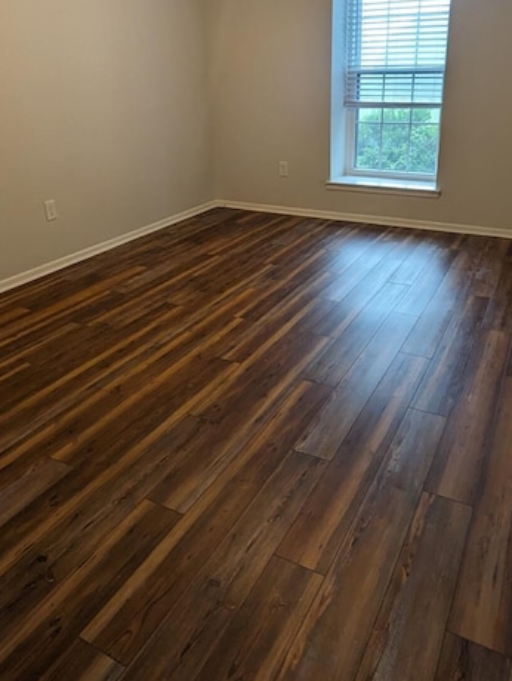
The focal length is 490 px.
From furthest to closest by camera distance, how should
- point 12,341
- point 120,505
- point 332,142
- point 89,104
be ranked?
point 332,142
point 89,104
point 12,341
point 120,505

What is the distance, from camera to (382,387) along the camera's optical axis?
2.06 meters

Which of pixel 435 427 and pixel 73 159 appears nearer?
pixel 435 427

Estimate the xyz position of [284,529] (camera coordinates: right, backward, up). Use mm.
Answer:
(88, -1498, -518)

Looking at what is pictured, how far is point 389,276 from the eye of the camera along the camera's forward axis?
3080 millimetres

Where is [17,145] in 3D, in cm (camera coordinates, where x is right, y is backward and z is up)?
(-149, -302, 124)

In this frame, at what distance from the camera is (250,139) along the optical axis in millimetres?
4342

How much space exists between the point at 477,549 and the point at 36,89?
3353mm

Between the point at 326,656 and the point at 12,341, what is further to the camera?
the point at 12,341

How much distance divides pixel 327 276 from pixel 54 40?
2.33 metres

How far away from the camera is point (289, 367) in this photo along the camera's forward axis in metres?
2.23

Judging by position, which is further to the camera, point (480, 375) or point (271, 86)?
point (271, 86)

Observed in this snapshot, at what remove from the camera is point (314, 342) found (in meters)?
2.41

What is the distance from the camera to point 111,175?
3.68 metres

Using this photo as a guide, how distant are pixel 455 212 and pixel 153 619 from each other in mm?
3489

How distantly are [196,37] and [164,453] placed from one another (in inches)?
148

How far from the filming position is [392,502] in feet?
5.10

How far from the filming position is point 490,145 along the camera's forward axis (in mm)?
3395

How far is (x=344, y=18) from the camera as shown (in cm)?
362

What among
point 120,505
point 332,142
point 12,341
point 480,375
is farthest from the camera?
point 332,142

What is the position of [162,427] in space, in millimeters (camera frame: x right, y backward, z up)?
(-344, -1928, -300)

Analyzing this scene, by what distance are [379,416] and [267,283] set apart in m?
1.40

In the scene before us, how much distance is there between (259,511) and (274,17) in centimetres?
388
